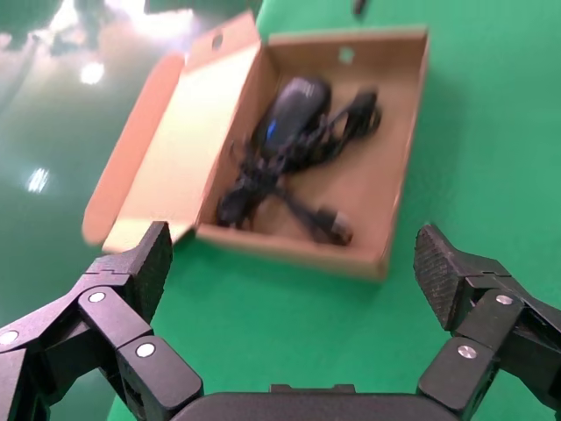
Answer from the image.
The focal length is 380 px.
point (516, 85) observed depth ... 14.5in
point (479, 96) camera range ... 14.9in
more distant: point (430, 130) or point (363, 351) ... point (430, 130)
